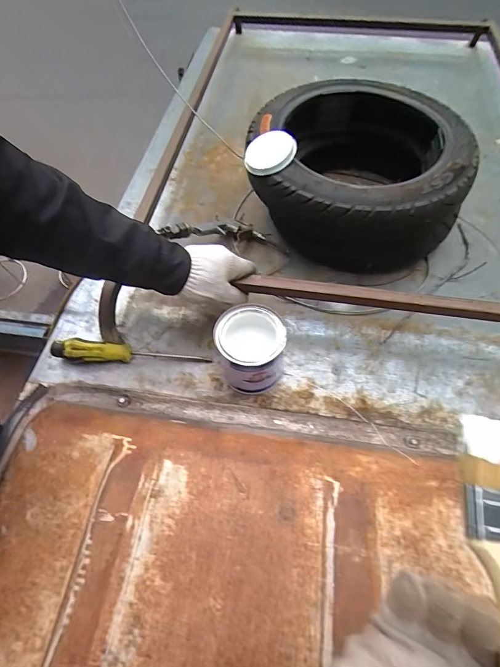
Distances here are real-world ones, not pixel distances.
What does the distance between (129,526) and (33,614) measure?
0.105 metres

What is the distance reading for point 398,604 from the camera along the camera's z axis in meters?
0.213

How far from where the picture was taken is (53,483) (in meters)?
0.394

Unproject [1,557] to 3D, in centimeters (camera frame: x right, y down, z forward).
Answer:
(-24.6, 22.2, 35.8)

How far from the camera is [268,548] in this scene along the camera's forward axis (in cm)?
35.4

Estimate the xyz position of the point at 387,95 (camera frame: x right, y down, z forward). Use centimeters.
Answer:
(23.5, -40.9, 62.1)

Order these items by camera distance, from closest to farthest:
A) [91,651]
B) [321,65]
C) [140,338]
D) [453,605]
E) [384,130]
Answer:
[453,605] → [91,651] → [140,338] → [384,130] → [321,65]

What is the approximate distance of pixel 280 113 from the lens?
605mm

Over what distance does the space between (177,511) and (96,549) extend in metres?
0.081

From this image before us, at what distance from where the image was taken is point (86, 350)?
1.679 ft

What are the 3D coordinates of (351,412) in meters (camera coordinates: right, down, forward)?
(0.138, 0.108, 0.493)

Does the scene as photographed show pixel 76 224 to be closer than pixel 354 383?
Yes

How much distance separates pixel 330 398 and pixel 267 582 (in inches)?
9.40

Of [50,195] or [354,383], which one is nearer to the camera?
[50,195]

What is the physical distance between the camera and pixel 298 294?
51.6 cm

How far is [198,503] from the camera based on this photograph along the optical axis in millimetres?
377

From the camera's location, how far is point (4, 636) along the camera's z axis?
32.5 centimetres

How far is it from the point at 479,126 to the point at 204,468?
3.032ft

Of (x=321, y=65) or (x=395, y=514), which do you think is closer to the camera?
(x=395, y=514)

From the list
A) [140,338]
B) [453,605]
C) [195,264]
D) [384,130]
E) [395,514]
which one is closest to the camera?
[453,605]

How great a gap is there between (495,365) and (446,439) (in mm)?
155

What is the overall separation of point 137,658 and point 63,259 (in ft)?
1.262

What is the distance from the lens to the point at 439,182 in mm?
507
